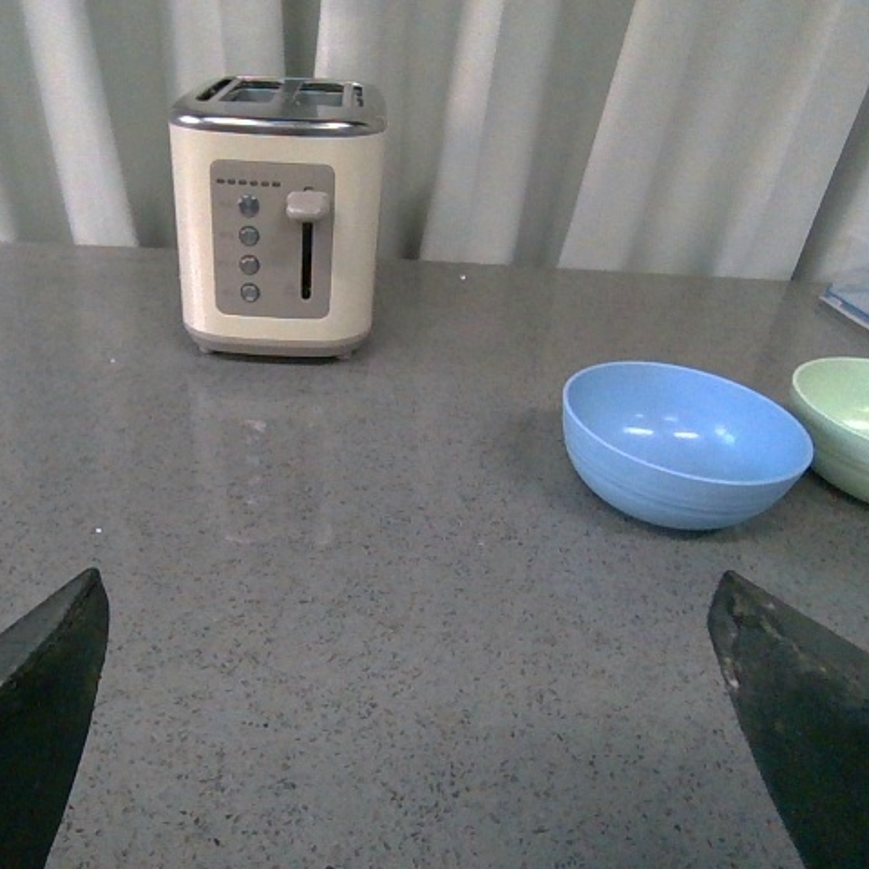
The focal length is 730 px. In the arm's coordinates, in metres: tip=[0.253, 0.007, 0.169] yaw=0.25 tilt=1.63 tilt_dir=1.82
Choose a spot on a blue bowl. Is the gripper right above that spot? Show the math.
Blue bowl: at (683, 448)
Going straight down, the gripper lands: below the image
Gap right in the image ≈ 0.215 m
Gap up in the image ≈ 0.321 m
Image right, in the arm's axes = (cos(yaw), sin(yaw)) = (cos(0.25), sin(0.25)) = (0.969, 0.247)
Image up, in the arm's axes = (-sin(yaw), cos(yaw)) = (-0.247, 0.969)
Move = gap right · image right + gap up · image up = 0.215 · (0.969, 0.247) + 0.321 · (-0.247, 0.969) = (0.129, 0.364) m
Target = tip + move = (0.253, 0.007) + (0.129, 0.364) = (0.382, 0.371) m
Distance to move = √(0.129² + 0.364²) = 0.386 m
Lined up (within 0.02 m)? 0.386 ≥ 0.02, so no
